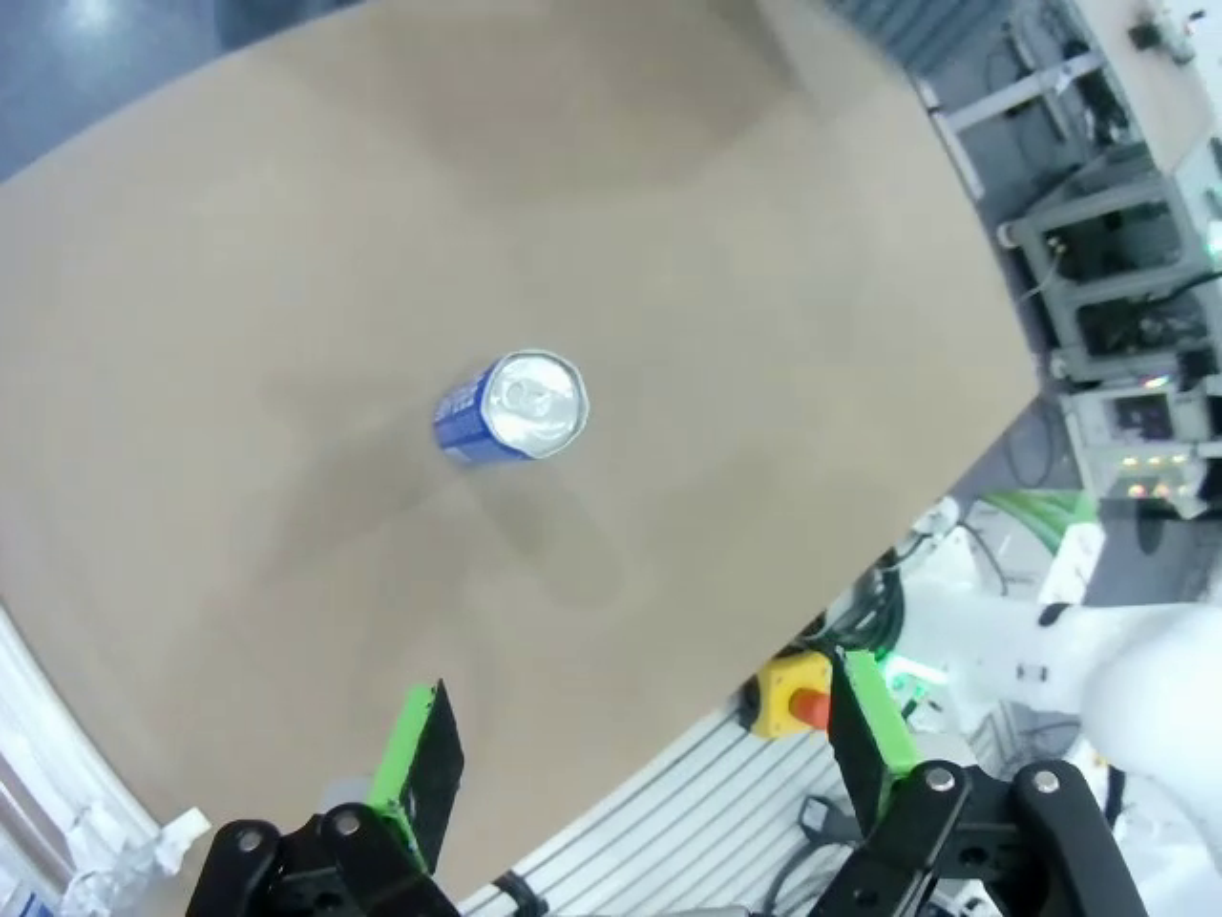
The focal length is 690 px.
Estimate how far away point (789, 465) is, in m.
0.541
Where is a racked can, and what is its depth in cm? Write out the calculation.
Position in the image: (524, 409)
Edge pixels: (484, 371), (540, 458)
Size in pixels = sqrt((540 - 484)^2 + (458 - 371)^2) = 103 px
Actual size ≈ 4.7 cm
Depth = focal length * actual size / size in pixels = 690 * 4.7 / 103 = 31.5 cm
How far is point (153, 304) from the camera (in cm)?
35.3
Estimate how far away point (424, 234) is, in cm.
42.4
